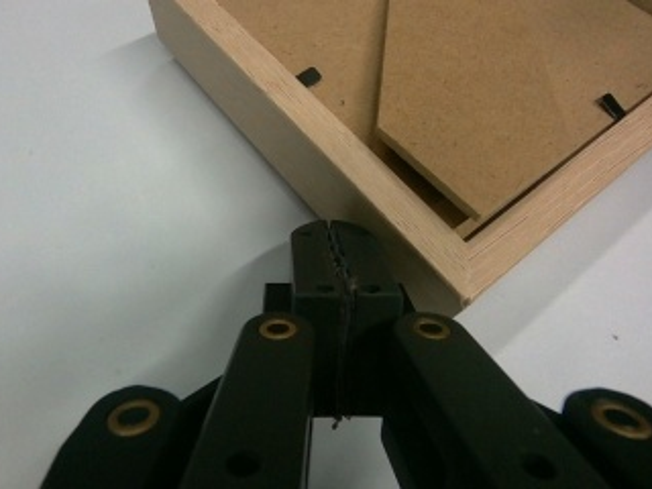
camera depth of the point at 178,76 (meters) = 0.141
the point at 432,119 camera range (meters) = 0.109
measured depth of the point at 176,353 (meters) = 0.102
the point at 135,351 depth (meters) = 0.101
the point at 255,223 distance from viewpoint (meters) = 0.120
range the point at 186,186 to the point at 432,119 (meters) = 0.068
